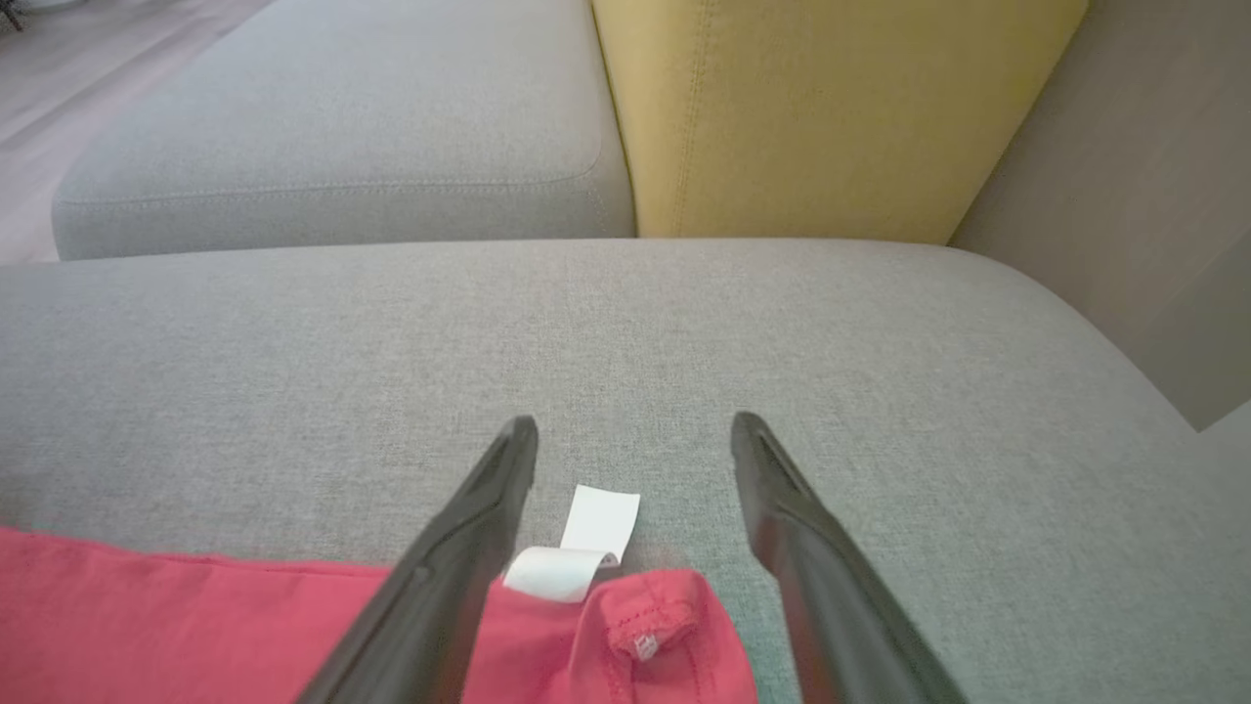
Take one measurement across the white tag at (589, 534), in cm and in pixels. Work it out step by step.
True size ≈ 4.9 cm
Opposite edges: (536, 596), (625, 493)
Size in pixels = √((625 − 536)² + (596 − 493)²) = 136 px
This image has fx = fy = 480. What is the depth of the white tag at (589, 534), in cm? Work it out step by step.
Depth = focal length × true size ÷ size in pixels = 480 × 4.9 ÷ 136 = 17.3 cm
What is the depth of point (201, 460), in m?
0.19
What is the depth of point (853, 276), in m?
0.31
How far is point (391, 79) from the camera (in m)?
0.49
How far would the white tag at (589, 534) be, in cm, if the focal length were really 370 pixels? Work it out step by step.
Depth = focal length × true size ÷ size in pixels = 370 × 4.9 ÷ 136 = 13.3 cm
